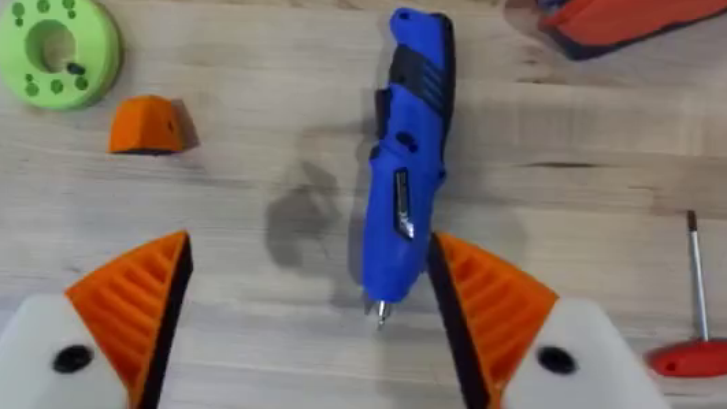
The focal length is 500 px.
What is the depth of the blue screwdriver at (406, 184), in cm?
34.0
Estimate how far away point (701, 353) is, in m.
0.371
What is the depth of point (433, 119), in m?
0.338
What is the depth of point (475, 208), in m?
0.381
